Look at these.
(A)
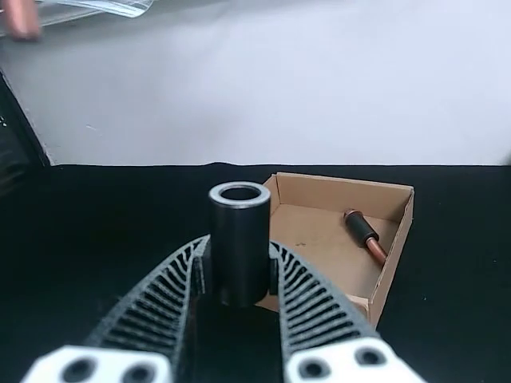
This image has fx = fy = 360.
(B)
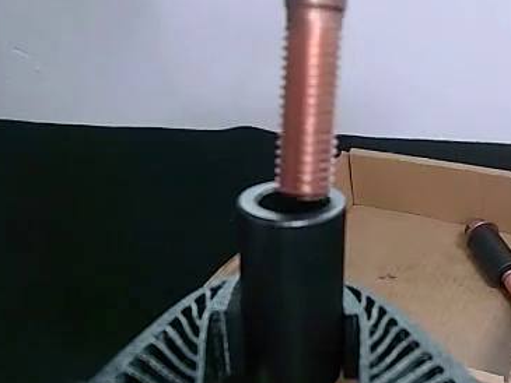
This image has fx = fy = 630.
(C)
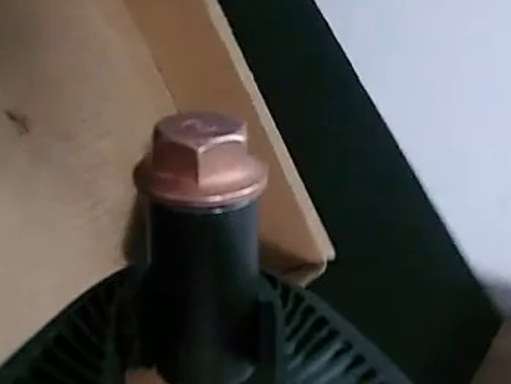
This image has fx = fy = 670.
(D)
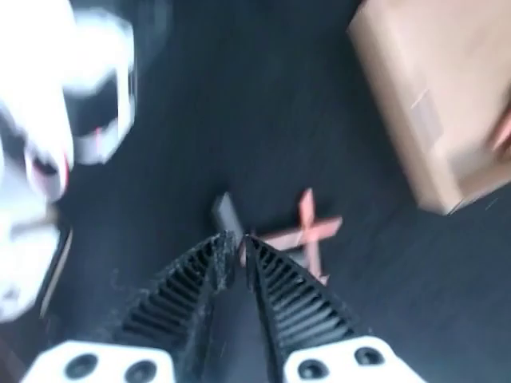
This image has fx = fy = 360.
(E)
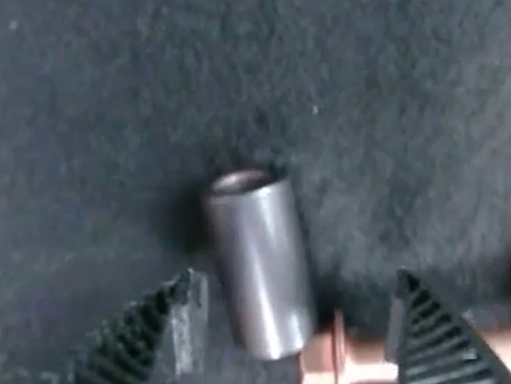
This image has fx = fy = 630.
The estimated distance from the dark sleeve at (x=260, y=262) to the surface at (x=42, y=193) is 5.5cm.
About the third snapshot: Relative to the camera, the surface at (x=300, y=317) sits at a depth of 11.2cm.
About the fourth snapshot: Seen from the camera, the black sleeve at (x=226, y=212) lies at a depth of 29.3cm.
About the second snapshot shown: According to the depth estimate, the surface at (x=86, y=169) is 60.0cm from the camera.
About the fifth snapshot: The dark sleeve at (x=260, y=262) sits 13.9cm from the camera.
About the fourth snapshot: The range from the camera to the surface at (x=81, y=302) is 29.0cm.
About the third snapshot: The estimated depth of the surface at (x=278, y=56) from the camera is 36.0cm.
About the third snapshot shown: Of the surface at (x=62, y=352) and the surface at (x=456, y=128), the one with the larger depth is the surface at (x=456, y=128).
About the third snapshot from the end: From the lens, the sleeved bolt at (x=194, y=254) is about 11.2cm away.
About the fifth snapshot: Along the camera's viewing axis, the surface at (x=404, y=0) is 14.0cm out.
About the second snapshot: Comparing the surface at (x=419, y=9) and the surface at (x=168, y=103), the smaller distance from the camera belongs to the surface at (x=419, y=9).
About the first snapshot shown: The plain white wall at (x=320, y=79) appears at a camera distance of 44.8cm.
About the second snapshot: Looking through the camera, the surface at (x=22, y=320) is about 42.1cm away.
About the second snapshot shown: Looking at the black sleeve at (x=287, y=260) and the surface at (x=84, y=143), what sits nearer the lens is the black sleeve at (x=287, y=260).
